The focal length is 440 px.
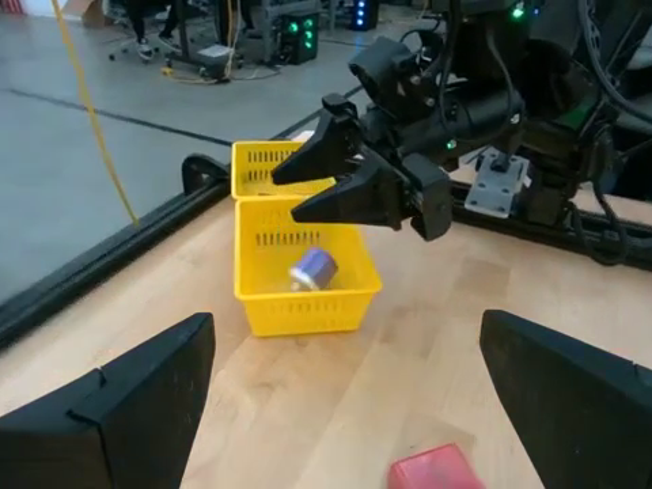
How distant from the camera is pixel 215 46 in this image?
4.333 metres

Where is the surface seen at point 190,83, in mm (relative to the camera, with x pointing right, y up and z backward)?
(-1247, 1480, -3998)

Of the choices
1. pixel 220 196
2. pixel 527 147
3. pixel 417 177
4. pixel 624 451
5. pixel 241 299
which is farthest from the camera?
pixel 220 196

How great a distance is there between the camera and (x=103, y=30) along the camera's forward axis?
5.427m

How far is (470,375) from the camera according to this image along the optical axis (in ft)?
1.139

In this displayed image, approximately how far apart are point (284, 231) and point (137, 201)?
198.2 centimetres

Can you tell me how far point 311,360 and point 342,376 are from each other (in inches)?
1.13

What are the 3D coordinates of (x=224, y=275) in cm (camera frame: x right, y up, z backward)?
(-10.1, -3.0, -43.2)

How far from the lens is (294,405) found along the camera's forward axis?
314 mm

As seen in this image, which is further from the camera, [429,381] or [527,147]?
[527,147]

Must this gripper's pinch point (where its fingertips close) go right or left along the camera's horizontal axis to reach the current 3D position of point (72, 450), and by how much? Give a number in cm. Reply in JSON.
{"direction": "left", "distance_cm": 3.6}

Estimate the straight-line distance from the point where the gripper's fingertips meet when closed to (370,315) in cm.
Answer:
29.2

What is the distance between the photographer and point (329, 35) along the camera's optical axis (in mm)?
5660

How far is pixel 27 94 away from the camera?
3.530m

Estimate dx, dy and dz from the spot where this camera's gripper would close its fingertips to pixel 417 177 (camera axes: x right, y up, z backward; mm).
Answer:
(52, 62, -171)

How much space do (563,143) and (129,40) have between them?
5.744 metres

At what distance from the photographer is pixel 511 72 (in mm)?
330

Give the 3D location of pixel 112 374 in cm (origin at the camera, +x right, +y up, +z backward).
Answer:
(-3.6, -2.2, -7.1)

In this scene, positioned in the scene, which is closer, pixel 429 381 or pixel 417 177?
pixel 417 177

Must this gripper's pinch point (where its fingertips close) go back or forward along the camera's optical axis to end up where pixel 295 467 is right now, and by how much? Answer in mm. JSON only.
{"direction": "forward", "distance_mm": 166}

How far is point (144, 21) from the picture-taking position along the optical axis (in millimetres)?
4580

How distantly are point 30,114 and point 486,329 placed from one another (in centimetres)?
391.9

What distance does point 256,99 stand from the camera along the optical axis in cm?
366.3

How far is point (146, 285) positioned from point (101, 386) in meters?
0.370

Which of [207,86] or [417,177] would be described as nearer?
[417,177]

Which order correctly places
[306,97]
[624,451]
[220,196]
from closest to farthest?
1. [624,451]
2. [220,196]
3. [306,97]

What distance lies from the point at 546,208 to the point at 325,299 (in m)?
0.303
